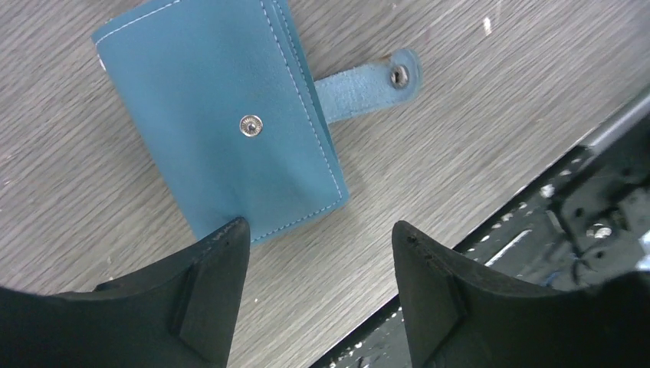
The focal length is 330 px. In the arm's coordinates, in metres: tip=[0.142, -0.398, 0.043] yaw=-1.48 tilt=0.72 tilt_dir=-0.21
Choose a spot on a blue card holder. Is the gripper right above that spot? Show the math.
Blue card holder: pixel (204, 63)
Going straight down, the gripper lands at: (317, 223)
Offset right in the image ≈ -0.045 m
Offset up in the image ≈ 0.066 m
Image right, in the arm's axes = (cos(yaw), sin(yaw)) = (cos(-1.48), sin(-1.48)) = (0.091, -0.996)
Image up, in the arm's axes = (-sin(yaw), cos(yaw)) = (0.996, 0.091)
Move = offset right × image right + offset up × image up = -0.045 × (0.091, -0.996) + 0.066 × (0.996, 0.091) = (0.062, 0.051) m
Goal = tip + move = (0.142, -0.398) + (0.062, 0.051) = (0.204, -0.347) m
Distance to move = √(0.062² + 0.051²) = 0.080 m
Lined up (within 0.02 m)? 0.080 ≥ 0.02, so no
